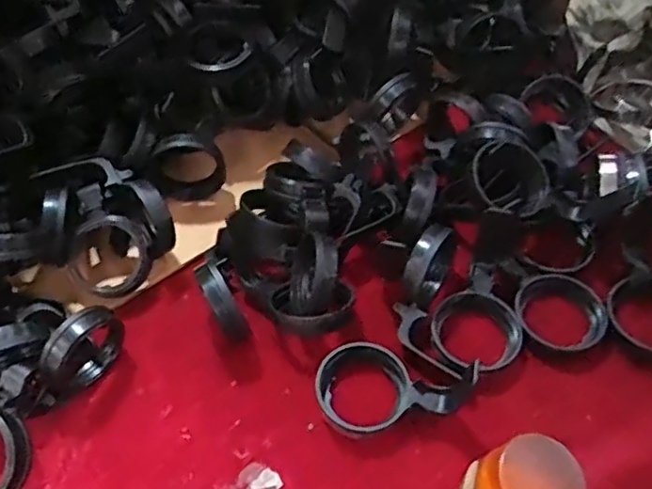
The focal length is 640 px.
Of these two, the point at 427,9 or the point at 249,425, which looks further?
the point at 427,9

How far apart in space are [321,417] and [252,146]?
287 millimetres

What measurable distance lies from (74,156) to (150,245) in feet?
0.34

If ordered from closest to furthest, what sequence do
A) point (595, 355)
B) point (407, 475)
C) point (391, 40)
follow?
point (407, 475), point (595, 355), point (391, 40)

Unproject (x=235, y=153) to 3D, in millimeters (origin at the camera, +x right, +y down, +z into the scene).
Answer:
(-92, -93, 647)

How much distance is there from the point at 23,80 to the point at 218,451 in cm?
35.7

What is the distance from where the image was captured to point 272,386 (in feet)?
1.70

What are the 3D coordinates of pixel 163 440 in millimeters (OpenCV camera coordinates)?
(-126, 152, 489)

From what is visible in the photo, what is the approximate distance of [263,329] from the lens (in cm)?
54.3

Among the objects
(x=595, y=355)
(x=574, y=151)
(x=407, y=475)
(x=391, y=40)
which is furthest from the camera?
(x=391, y=40)

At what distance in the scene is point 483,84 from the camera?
0.67 metres

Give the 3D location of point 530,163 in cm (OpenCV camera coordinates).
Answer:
(18.0, -7.2, 57.1)

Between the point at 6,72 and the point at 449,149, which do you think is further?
the point at 449,149

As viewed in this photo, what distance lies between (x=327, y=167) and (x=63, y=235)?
238 mm

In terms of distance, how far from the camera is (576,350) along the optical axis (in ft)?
1.69

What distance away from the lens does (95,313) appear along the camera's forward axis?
1.630 feet

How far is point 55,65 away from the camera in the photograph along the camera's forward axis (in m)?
0.56

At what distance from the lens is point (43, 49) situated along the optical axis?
1.837 ft

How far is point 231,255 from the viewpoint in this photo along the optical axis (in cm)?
55.2

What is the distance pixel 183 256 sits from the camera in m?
0.58

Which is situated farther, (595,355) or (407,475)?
(595,355)

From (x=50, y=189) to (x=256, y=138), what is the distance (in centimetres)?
20.6

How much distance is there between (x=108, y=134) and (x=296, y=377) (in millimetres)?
274
